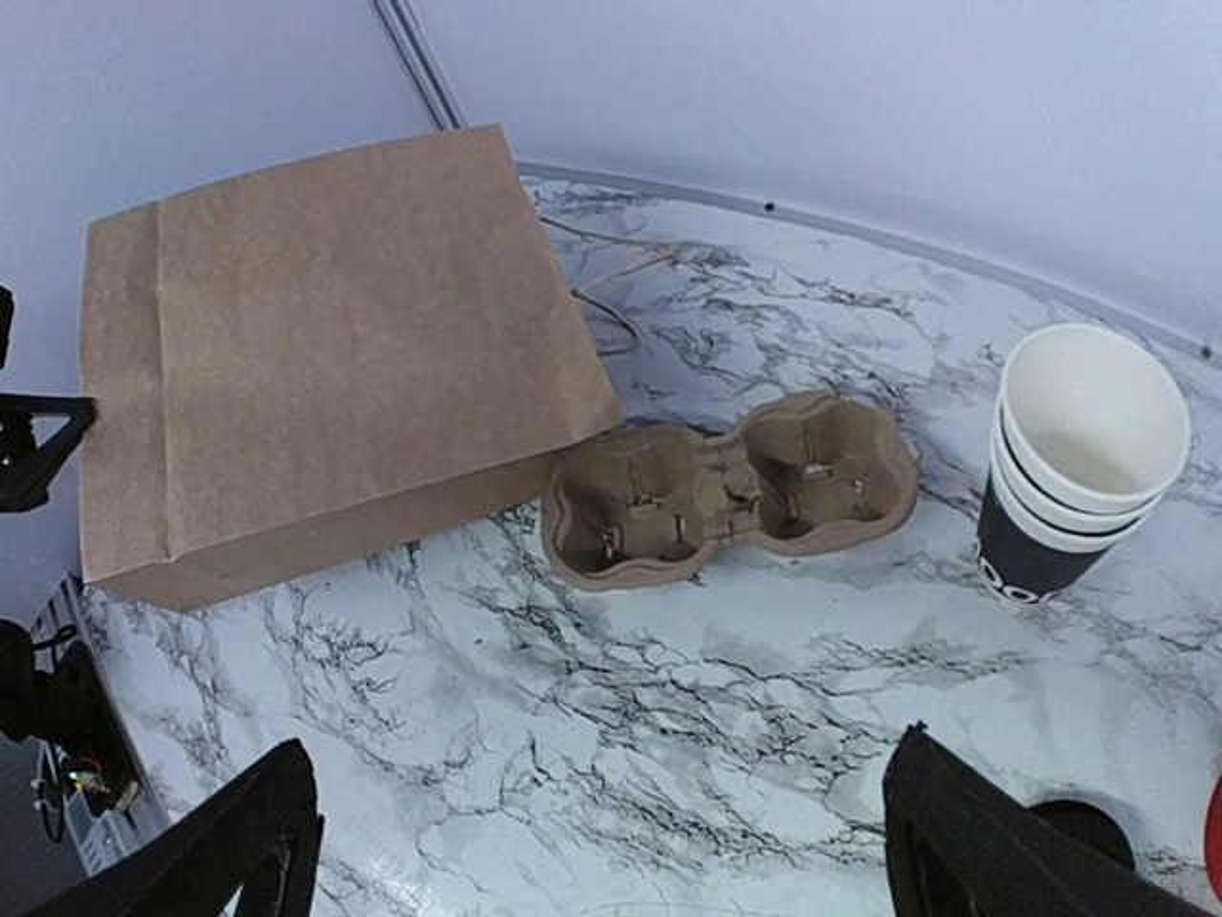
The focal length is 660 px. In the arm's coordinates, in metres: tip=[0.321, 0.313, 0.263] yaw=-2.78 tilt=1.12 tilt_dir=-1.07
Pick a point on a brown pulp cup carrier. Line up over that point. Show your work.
Brown pulp cup carrier: pixel (812, 476)
Spot straight below the gripper: (744, 844)
Offset right in the image ≈ 0.066 m
Offset up in the image ≈ 0.208 m
Image right, in the arm's axes = (cos(yaw), sin(yaw)) = (cos(-2.78), sin(-2.78)) = (-0.935, -0.354)
Image up, in the arm's axes = (-sin(yaw), cos(yaw)) = (0.354, -0.935)
Move = offset right × image right + offset up × image up = 0.066 × (-0.935, -0.354) + 0.208 × (0.354, -0.935) = (0.012, -0.218) m
Goal = tip + move = (0.321, 0.313) + (0.012, -0.218) = (0.333, 0.095) m
Length of the move = √(0.012² + (-0.218)²) = 0.218 m
Already lined up (within 0.02 m)? 0.218 ≥ 0.02, so no
